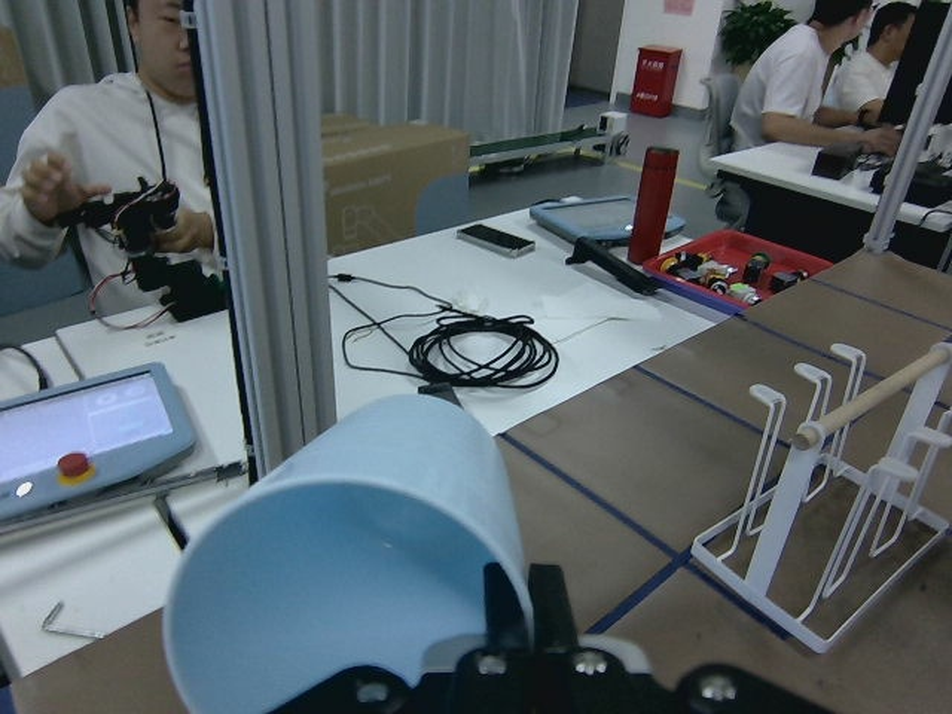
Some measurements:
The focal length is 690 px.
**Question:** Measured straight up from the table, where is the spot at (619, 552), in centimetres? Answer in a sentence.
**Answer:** It's 0.0cm up.

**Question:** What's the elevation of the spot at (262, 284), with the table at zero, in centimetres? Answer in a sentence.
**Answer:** It's 26.4cm up.

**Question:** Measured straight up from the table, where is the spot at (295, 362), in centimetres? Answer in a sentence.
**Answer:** It's 19.7cm up.

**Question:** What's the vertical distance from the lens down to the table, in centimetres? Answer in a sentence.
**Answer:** It's 46.6cm up.

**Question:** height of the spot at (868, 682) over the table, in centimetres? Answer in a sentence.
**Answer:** It's 0.0cm up.

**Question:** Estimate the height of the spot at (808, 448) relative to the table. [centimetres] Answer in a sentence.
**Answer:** It's 17.0cm up.

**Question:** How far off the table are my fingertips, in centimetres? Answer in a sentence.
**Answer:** The tips are 33.5cm up.

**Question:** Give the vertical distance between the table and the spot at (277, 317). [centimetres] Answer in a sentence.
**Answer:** It's 23.6cm up.

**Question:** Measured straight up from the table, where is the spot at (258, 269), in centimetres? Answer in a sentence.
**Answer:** Its height is 27.5cm.

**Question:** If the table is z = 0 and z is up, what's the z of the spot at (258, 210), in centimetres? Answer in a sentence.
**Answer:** It's 31.5cm up.

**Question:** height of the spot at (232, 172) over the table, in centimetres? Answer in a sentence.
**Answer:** It's 34.1cm up.

